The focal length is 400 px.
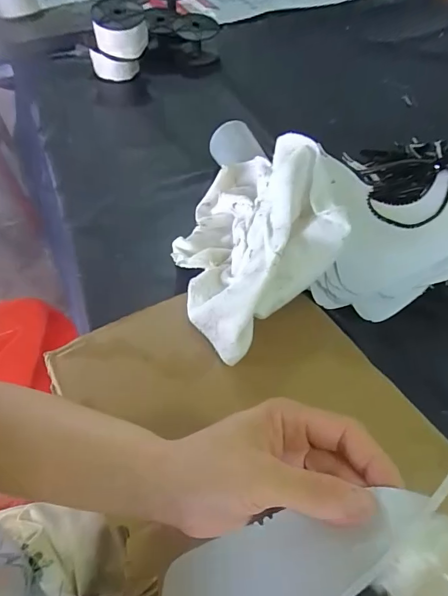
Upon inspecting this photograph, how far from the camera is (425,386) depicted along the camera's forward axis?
1.279ft

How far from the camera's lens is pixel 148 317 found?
440 millimetres

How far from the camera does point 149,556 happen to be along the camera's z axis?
298 millimetres

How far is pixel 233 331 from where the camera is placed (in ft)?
1.262

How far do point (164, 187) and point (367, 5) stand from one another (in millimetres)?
880

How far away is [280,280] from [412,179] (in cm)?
19.9

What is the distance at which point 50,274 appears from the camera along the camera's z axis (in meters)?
1.567

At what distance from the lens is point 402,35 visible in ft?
3.220

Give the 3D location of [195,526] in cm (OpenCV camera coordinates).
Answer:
(-1.5, 12.6, 20.8)

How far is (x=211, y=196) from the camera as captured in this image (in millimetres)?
560

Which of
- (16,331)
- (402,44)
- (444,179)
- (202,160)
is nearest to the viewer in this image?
(444,179)

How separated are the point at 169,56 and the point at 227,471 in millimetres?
958

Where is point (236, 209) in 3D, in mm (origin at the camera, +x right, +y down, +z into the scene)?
(18, -112, 533)

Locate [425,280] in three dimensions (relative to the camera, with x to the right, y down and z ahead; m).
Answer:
(0.221, -0.017, 0.429)

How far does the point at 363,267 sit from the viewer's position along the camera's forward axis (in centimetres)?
42.3

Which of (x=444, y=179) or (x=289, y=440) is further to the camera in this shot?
(x=444, y=179)

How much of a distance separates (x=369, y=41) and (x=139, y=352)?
0.972 meters

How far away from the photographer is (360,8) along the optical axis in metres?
1.086

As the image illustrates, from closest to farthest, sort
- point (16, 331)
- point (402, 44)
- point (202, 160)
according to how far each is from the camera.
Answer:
1. point (202, 160)
2. point (16, 331)
3. point (402, 44)

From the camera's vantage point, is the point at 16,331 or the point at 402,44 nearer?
the point at 16,331

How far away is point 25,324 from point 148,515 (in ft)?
2.076

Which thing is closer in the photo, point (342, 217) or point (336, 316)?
point (342, 217)

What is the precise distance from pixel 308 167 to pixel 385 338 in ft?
0.669
